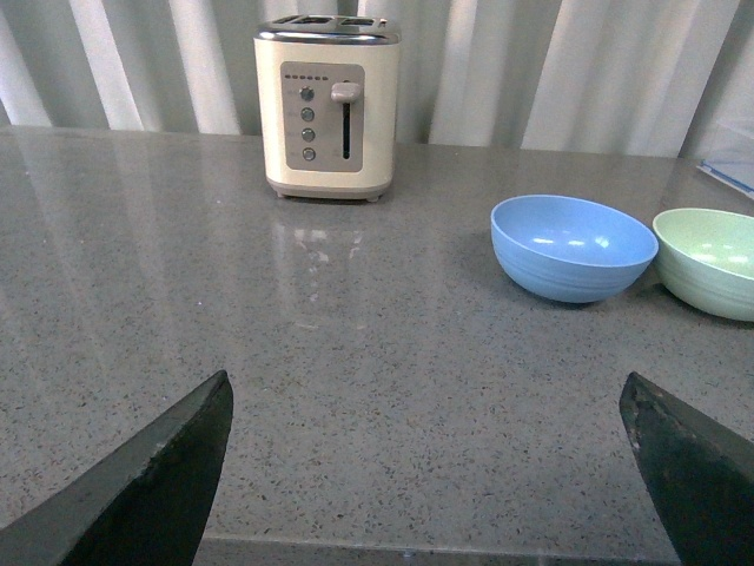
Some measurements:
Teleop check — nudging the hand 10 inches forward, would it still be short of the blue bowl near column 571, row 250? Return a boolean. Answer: True
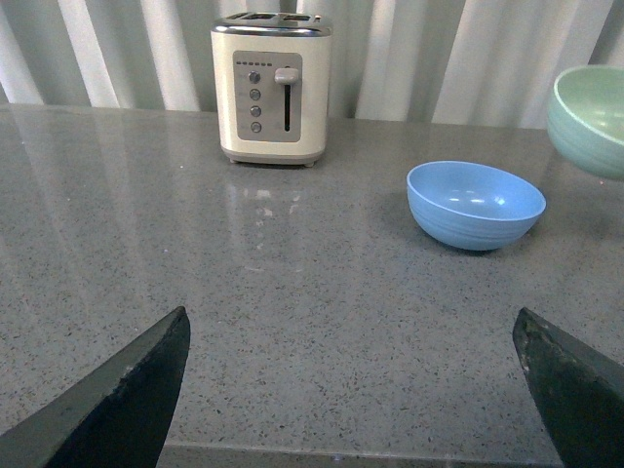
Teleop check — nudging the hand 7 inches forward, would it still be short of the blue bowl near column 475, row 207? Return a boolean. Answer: True
